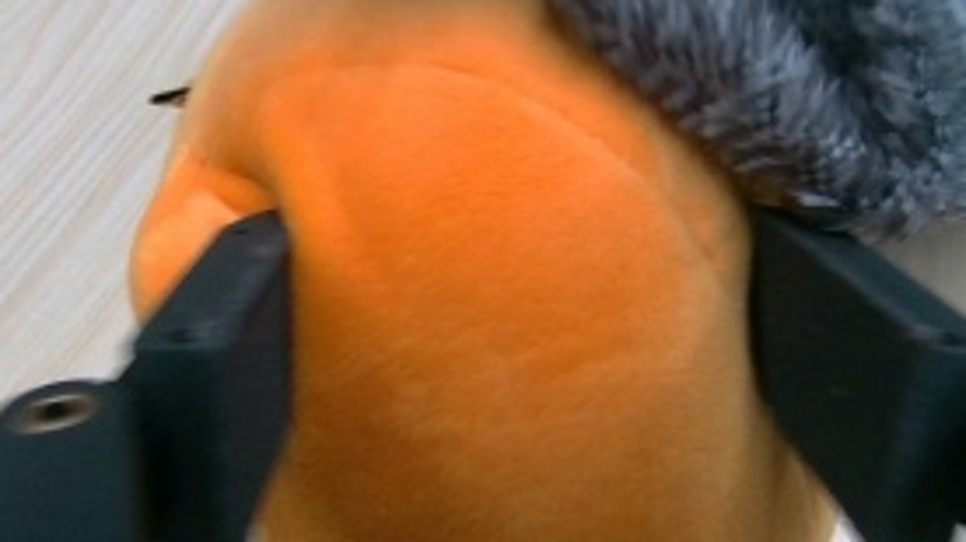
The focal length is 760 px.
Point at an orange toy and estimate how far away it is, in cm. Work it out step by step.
Position in the image: (544, 477)
Opposite edges: (296, 426), (733, 196)
Span in pixels = sqrt((733 - 296)^2 + (426 - 196)^2) = 494 px
Physical span: about 5.5 cm
Depth = focal length * physical span / span in pixels = 760 * 5.5 / 494 = 8.5 cm
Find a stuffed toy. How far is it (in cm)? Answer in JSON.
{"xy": [512, 96], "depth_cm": 7.9}
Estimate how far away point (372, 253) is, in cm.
8.0
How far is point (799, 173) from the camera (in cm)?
8.7
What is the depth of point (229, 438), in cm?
6.7
